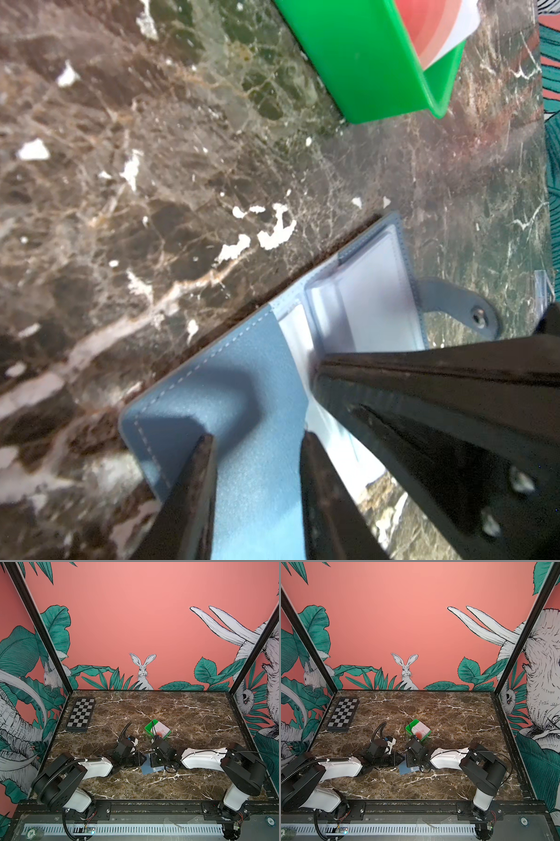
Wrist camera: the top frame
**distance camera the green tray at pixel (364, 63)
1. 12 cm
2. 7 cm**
1

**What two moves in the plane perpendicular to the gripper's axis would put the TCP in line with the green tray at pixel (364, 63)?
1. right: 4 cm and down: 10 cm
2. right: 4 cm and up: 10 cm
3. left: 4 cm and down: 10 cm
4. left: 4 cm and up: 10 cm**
2

